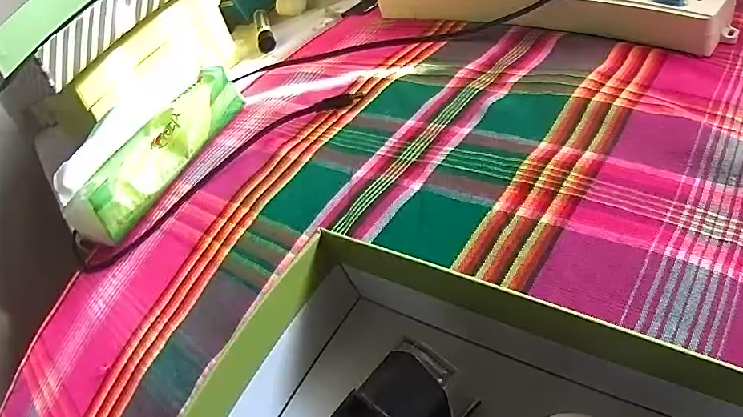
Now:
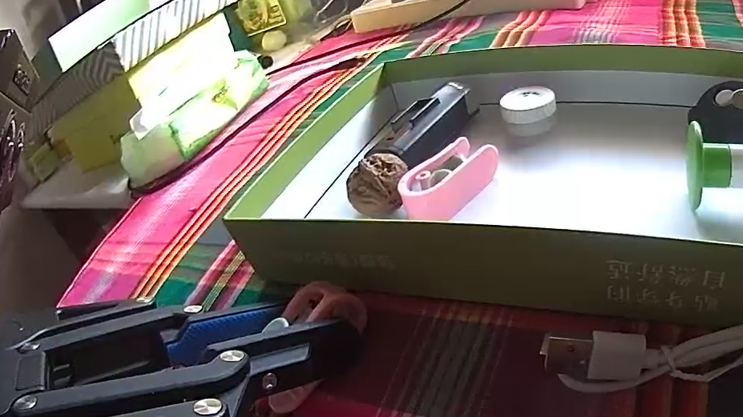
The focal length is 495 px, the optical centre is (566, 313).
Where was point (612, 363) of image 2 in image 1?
out of view
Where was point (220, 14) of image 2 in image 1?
out of view
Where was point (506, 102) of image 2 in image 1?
out of view
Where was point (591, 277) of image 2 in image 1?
out of view
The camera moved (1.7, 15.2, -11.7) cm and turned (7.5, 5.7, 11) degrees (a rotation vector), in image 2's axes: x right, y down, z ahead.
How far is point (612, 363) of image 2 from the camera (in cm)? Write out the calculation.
Match in image 1: out of view, so can't triangulate
Depth ≈ 13.1 cm
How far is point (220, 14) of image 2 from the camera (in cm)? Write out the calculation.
Match in image 1: out of view, so can't triangulate
Depth ≈ 35.9 cm
